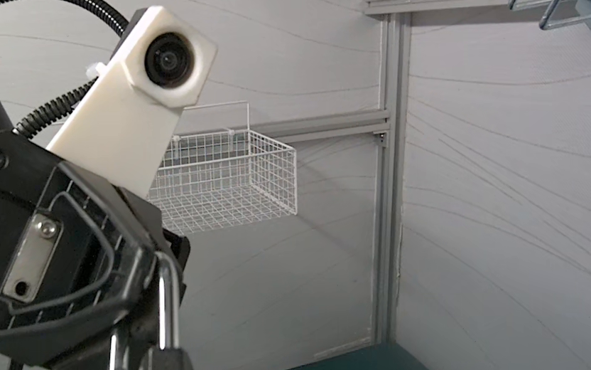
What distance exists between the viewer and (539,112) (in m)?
0.68

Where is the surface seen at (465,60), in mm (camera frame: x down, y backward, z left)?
(-167, -760, -226)

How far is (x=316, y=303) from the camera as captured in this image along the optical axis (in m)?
0.92

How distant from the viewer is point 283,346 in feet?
2.96

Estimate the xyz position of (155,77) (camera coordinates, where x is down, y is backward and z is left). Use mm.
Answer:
(-42, -190, 57)

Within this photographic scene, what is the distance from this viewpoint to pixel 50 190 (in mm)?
160

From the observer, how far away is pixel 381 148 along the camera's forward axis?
89.9cm

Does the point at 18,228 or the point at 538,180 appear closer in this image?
the point at 18,228

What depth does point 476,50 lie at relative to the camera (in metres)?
0.74

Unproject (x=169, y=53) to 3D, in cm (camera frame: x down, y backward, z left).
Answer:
(-5.2, -19.2, 5.2)

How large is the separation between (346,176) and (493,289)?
25.8 cm

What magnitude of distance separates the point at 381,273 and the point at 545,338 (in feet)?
0.93

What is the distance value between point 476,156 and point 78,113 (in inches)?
26.58

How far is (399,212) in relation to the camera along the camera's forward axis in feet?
3.03

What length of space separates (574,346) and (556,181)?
0.19 meters

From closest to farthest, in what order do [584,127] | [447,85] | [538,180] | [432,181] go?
[584,127] < [538,180] < [447,85] < [432,181]

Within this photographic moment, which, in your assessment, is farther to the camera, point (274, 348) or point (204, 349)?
point (274, 348)

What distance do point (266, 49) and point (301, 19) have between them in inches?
2.79

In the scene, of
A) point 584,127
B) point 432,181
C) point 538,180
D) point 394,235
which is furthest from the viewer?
point 394,235

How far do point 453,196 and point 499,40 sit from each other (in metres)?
0.22

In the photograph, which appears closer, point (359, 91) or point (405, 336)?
point (359, 91)

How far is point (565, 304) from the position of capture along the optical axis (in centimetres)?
70.0

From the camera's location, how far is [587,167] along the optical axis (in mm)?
646
